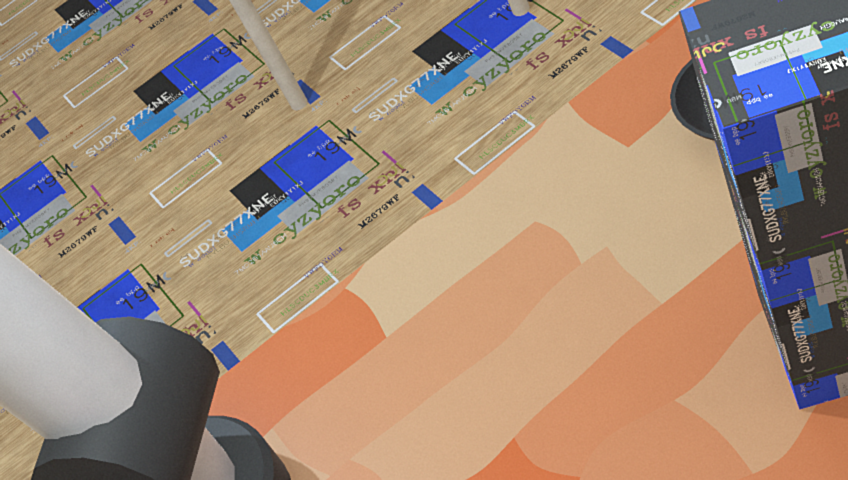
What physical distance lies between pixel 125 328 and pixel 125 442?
0.211 ft

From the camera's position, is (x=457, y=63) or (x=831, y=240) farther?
(x=457, y=63)

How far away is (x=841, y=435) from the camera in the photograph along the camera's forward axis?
0.704m

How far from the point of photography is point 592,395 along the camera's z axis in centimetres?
76.8

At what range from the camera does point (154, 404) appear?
2.296ft

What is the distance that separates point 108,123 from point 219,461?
1762 millimetres

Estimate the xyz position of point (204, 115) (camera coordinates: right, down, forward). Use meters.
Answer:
(-0.358, -0.203, 2.363)

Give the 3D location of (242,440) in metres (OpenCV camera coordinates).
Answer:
(-0.098, 0.108, 0.783)

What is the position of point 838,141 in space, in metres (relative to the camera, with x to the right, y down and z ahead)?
(0.167, -0.040, 0.585)

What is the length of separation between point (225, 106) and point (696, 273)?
1.651 m

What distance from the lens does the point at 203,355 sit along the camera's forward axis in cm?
73.4

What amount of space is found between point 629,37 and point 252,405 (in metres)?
1.413

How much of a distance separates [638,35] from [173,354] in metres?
1.526

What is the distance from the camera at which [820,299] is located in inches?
25.90

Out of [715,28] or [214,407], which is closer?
[715,28]

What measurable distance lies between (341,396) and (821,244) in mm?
307

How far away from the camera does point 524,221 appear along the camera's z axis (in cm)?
86.3

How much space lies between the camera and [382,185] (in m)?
2.117

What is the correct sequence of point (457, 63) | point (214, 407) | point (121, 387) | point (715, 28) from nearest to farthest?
point (715, 28)
point (121, 387)
point (214, 407)
point (457, 63)

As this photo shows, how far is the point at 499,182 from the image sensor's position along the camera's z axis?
0.890 m

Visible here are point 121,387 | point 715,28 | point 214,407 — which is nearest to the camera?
point 715,28

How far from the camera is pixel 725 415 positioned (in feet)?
2.405
